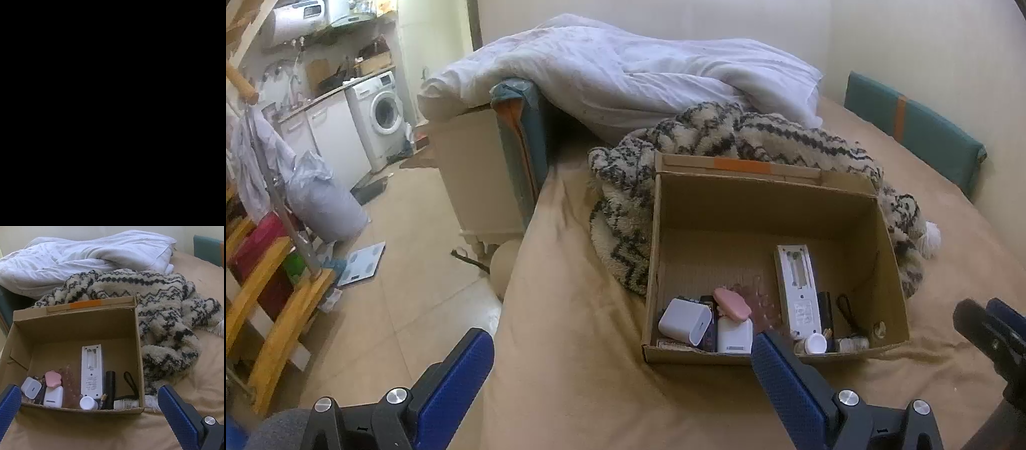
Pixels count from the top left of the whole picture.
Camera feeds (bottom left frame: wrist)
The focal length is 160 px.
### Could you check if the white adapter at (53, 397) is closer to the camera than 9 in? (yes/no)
no

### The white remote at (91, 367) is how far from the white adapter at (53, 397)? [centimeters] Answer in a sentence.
The Euclidean distance from the white adapter at (53, 397) to the white remote at (91, 367) measures 10.2 cm.

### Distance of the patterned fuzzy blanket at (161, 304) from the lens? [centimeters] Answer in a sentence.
Measured from the camera, the patterned fuzzy blanket at (161, 304) is 44.5 cm away.

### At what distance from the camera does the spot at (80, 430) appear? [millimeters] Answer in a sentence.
Looking through the camera, the spot at (80, 430) is about 268 mm away.

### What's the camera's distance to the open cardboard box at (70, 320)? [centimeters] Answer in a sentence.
The open cardboard box at (70, 320) lies at roughly 33.5 cm from the camera.

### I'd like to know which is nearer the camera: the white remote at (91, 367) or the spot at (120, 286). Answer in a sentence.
In the depth comparison of the white remote at (91, 367) and the spot at (120, 286), the closer one is the white remote at (91, 367).

